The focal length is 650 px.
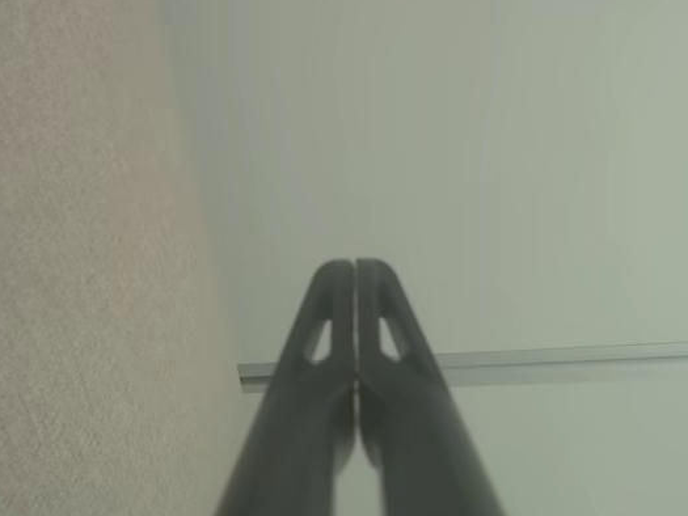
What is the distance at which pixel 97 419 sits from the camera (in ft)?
0.952

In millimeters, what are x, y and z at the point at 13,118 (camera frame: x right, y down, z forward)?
(-117, -49, 228)

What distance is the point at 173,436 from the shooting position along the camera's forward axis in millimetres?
380

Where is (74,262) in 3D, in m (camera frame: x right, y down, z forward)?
(-0.111, 0.002, 0.271)

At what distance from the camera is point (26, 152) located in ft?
0.777

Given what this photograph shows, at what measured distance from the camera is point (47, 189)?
0.250m

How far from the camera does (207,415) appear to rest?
1.474ft

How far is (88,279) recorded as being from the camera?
0.926 ft

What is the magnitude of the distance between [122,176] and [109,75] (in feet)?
0.161

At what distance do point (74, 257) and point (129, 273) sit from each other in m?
0.054

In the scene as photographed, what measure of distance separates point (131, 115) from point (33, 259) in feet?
0.382

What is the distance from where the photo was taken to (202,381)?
17.29 inches

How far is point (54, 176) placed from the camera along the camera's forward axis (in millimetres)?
255

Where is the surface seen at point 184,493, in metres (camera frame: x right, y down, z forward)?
(-0.093, 0.136, 0.397)

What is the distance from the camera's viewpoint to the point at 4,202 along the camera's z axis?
0.225 meters
